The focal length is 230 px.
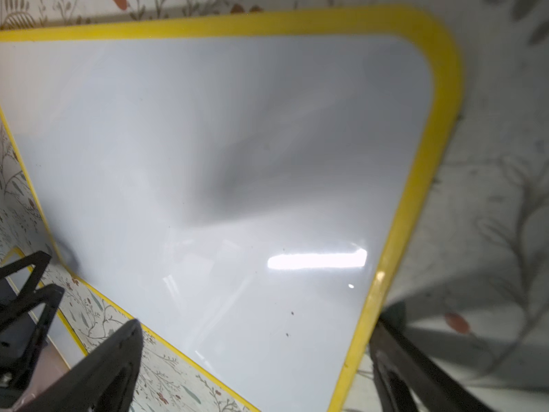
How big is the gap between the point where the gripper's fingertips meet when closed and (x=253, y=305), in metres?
0.031

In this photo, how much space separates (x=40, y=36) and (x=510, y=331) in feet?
0.821

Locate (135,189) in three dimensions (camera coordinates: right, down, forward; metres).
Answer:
(-0.084, -0.009, 0.133)

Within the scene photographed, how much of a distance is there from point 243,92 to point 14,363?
268mm

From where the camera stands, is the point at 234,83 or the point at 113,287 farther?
the point at 113,287

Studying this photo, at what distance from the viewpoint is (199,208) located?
0.379ft

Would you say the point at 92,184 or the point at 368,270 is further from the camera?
the point at 92,184

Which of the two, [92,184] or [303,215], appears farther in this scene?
[92,184]

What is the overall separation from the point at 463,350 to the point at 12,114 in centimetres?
32.1

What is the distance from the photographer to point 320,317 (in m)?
0.109

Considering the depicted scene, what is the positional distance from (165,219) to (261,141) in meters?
0.078

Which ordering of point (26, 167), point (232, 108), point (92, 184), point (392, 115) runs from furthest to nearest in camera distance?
point (26, 167) > point (92, 184) > point (232, 108) > point (392, 115)

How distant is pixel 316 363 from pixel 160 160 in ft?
0.414

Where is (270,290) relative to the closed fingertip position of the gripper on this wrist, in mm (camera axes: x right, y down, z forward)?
(4, -10, 20)

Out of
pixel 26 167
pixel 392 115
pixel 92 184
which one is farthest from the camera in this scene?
pixel 26 167

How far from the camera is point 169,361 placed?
213 millimetres

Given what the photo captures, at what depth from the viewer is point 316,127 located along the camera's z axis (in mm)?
78

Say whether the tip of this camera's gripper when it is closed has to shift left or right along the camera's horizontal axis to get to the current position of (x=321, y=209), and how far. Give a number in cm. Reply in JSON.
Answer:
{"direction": "right", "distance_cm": 2.3}

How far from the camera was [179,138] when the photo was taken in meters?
0.104

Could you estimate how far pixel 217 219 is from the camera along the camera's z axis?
4.48 inches

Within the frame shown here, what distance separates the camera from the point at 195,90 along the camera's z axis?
3.64 inches

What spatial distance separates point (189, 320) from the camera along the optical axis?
0.164 metres

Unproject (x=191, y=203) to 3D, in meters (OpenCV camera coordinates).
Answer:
(-0.044, -0.001, 0.117)

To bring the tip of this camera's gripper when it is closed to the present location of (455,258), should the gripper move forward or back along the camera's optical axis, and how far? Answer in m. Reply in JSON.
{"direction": "back", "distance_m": 0.020}

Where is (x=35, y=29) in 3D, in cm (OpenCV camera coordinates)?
(-14.1, -9.7, 12.4)

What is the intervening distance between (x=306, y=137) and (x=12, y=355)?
0.282 meters

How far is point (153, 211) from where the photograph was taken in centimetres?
13.3
